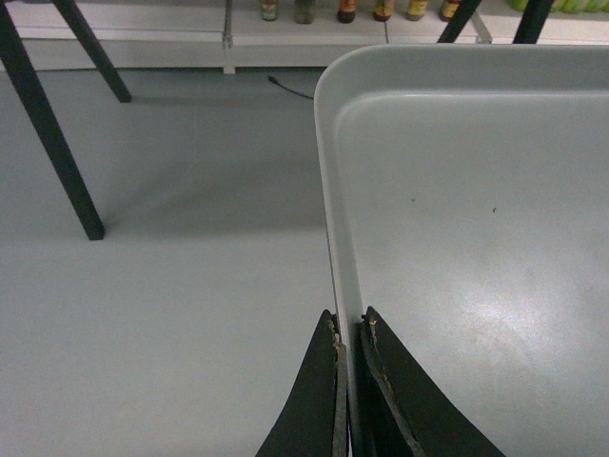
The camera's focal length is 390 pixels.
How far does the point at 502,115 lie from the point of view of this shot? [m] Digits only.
0.140

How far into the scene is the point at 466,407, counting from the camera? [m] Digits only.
0.091

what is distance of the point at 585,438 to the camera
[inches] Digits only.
3.7

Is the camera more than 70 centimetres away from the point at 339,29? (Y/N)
Y

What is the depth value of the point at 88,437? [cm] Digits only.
80.3

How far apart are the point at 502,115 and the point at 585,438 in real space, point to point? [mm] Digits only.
106

